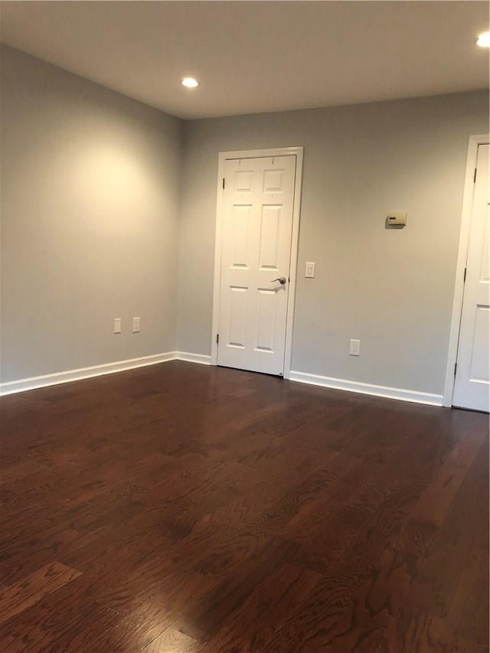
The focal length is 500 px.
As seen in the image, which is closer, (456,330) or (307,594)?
(307,594)

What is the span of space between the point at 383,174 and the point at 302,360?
5.51 feet

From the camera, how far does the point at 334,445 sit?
290cm

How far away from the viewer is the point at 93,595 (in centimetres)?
150

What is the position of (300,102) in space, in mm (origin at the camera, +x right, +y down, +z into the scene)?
(446, -1803, 4020)

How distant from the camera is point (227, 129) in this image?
15.0 ft

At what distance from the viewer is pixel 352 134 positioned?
13.3ft

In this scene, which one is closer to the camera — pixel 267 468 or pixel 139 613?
pixel 139 613

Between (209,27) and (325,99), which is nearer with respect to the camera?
(209,27)

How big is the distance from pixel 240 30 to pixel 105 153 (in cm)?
169

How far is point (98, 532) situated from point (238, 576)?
1.86 feet

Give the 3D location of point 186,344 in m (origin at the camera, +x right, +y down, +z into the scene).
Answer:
(-0.59, 0.19, 5.05)

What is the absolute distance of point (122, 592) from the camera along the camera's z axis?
153 cm

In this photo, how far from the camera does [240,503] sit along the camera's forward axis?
7.04 feet

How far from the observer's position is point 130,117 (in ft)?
13.8

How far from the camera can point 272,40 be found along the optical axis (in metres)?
2.88

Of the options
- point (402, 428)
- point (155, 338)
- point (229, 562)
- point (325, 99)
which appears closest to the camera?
point (229, 562)

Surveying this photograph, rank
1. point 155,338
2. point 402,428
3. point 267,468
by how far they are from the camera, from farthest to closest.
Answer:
point 155,338 → point 402,428 → point 267,468

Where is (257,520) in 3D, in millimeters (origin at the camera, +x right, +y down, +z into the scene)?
(51, 782, 2018)

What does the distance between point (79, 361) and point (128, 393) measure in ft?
1.97

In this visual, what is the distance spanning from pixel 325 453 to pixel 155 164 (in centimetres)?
309

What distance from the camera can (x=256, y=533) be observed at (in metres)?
1.91

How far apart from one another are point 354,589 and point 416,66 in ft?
9.97
